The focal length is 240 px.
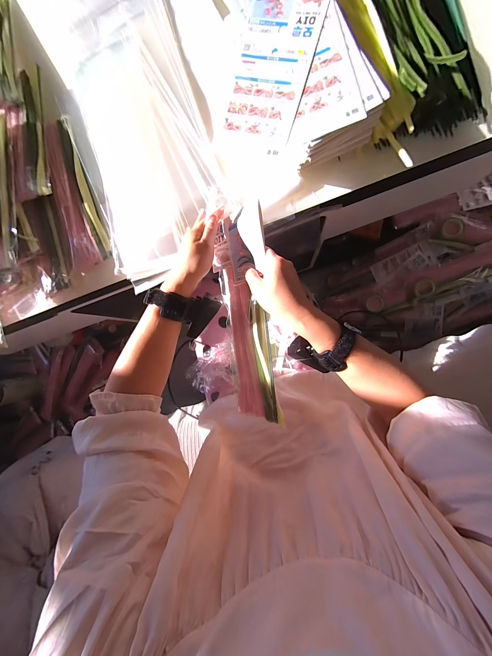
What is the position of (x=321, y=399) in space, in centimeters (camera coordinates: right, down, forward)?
(12.8, 12.2, 40.5)

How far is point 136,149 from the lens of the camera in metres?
0.440

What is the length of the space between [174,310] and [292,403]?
0.831 feet

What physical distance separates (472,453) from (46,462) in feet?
3.095

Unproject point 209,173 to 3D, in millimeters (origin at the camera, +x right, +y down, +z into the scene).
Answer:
(-62, -263, 406)

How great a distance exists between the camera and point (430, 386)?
1.752 feet

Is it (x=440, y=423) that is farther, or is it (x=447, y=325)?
(x=447, y=325)

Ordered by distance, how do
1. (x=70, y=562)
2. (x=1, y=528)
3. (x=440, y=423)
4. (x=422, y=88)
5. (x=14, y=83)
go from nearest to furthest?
1. (x=70, y=562)
2. (x=440, y=423)
3. (x=422, y=88)
4. (x=14, y=83)
5. (x=1, y=528)

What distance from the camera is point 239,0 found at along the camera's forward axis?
1.174ft

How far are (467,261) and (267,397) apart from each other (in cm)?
76.4

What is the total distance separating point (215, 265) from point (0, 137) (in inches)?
18.80

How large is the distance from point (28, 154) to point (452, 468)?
78.6cm

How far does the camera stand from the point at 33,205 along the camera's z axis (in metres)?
0.457

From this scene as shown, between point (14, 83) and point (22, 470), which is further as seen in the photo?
point (22, 470)

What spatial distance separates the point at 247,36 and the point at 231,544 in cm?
65.5

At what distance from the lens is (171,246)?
417mm

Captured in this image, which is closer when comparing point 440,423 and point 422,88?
point 440,423

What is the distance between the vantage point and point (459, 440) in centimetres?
23.2

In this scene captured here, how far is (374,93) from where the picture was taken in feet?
1.038

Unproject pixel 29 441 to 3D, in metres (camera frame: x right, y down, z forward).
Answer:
(-1.008, 0.529, 1.108)

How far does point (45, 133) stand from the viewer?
462mm

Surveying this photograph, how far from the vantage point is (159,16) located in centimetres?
45.0

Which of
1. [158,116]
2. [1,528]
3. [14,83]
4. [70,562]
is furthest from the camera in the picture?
[1,528]
